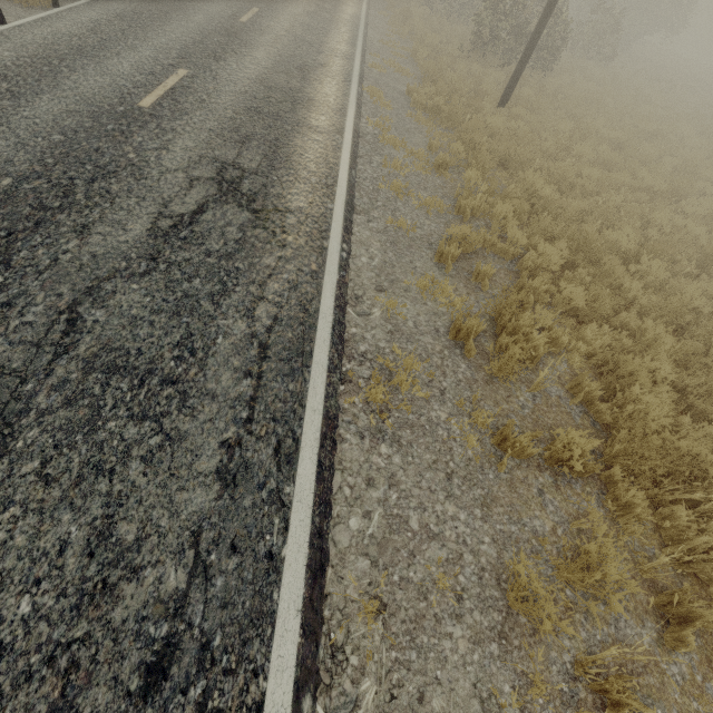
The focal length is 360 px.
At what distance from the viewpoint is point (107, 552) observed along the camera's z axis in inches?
95.7

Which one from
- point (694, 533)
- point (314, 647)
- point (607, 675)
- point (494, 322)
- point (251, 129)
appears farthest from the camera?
point (251, 129)

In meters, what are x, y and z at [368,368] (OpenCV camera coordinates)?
(0.14, 0.14, 4.13)

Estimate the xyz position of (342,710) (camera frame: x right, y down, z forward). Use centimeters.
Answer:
(-9, 232, 234)

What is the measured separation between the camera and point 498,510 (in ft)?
11.3

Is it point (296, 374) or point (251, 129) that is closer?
point (296, 374)

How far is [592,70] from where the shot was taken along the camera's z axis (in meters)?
19.9

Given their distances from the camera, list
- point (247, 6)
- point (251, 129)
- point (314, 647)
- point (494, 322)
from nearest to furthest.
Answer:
point (314, 647) → point (494, 322) → point (251, 129) → point (247, 6)

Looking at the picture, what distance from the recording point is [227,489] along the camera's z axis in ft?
9.38

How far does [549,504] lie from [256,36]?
1348cm

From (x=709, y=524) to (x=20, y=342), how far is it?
7004mm

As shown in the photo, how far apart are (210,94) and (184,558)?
8.34 metres

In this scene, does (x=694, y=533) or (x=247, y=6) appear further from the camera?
(x=247, y=6)

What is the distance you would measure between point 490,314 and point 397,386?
203cm

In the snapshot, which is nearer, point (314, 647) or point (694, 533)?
point (314, 647)

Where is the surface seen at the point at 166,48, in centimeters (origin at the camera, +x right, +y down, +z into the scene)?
(-435, -706, 817)

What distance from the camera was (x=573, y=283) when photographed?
19.5 feet

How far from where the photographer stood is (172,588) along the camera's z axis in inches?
94.5

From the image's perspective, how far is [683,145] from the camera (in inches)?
531

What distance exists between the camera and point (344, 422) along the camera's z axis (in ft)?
11.9

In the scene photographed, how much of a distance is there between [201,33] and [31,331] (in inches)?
404

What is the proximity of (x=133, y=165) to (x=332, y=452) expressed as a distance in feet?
16.5

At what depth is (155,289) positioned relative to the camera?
3.87 m
